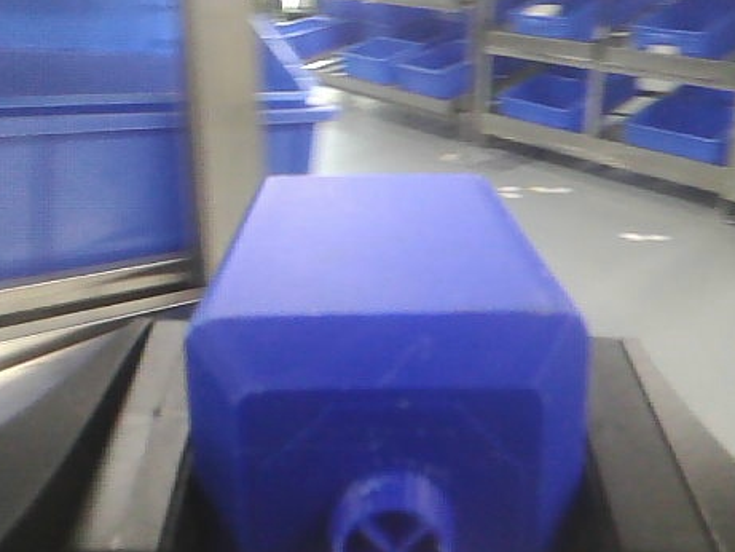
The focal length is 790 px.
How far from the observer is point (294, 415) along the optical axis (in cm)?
7.7

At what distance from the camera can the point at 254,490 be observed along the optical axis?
80 millimetres

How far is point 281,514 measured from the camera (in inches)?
3.19

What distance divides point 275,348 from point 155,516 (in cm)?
1.9

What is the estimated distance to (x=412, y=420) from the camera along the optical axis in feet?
0.257

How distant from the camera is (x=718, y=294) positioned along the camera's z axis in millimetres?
2559

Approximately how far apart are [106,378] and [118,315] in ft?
2.130

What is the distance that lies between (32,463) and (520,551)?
5.0 centimetres

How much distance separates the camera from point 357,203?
11.0 centimetres

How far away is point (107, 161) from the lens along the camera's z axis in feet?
2.315

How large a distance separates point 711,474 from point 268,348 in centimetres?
4.6

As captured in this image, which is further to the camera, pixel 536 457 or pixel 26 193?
pixel 26 193

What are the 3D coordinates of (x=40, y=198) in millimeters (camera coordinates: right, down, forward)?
(-284, -68, 683)

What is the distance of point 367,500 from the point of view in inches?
3.04

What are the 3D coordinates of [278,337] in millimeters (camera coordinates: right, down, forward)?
(-9, 6, 80)

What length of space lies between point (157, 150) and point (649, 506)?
28.51 inches

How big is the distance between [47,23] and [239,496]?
3.272 feet

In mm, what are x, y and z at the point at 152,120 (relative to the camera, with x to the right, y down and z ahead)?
(-203, -147, 736)

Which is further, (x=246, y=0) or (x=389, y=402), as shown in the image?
(x=246, y=0)

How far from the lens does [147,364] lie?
101 millimetres
